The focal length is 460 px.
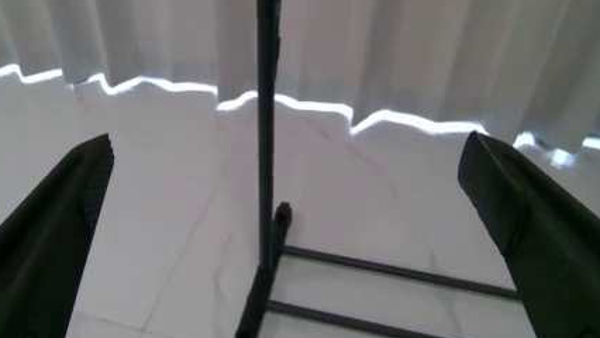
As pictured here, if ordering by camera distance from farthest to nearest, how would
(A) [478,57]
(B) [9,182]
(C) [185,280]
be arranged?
(A) [478,57]
(B) [9,182]
(C) [185,280]

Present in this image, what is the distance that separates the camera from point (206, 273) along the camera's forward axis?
944 millimetres

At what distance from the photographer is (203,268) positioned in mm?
952

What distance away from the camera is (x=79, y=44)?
1.392 metres

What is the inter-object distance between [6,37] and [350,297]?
135.4cm

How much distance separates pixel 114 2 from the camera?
1.327m

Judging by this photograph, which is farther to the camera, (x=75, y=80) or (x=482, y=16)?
(x=75, y=80)

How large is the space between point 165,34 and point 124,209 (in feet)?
2.016

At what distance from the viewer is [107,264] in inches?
37.02

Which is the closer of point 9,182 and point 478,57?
point 9,182

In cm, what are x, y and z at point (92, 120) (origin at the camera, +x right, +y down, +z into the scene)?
(-61.9, -14.5, 131.2)

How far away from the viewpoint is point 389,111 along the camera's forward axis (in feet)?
4.652

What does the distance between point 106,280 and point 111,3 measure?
85.7cm

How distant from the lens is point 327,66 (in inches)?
53.83

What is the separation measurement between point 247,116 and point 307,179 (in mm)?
324

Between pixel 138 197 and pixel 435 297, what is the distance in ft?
2.292

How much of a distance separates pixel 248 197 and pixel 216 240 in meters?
0.150

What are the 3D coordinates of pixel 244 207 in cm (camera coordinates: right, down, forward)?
(-13.4, 9.3, 109.8)

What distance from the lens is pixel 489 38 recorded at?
1261 millimetres

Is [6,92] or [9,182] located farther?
[6,92]

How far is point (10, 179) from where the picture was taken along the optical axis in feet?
3.606

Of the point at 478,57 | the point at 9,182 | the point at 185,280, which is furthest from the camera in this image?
the point at 478,57

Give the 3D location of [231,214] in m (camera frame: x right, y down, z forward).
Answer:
(-0.162, 0.108, 1.077)
